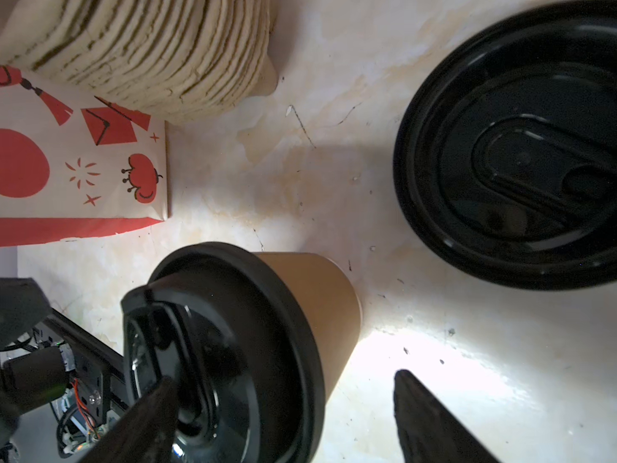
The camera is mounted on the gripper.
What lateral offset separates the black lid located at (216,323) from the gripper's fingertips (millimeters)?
22 mm left
